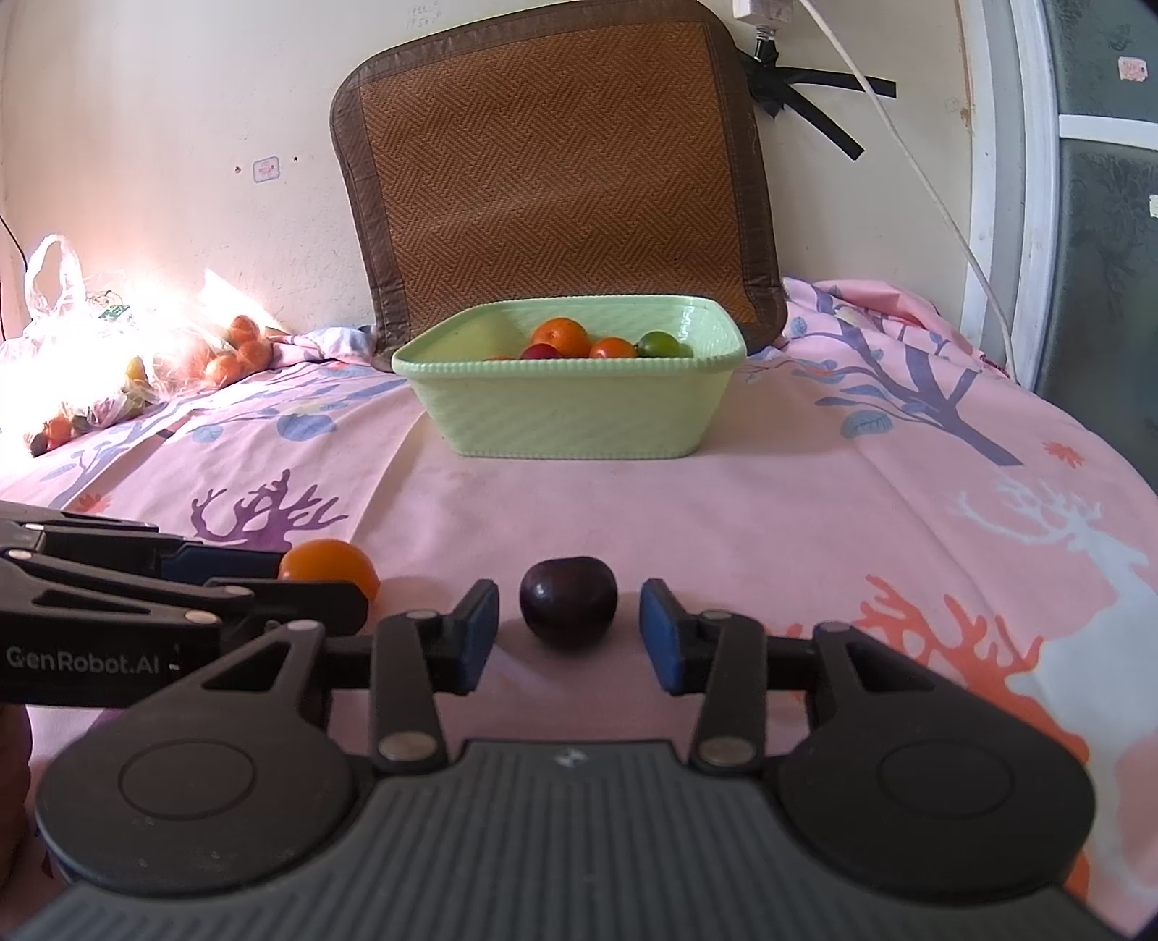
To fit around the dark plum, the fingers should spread 2.9 centimeters.
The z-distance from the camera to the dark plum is 14.9 centimeters.
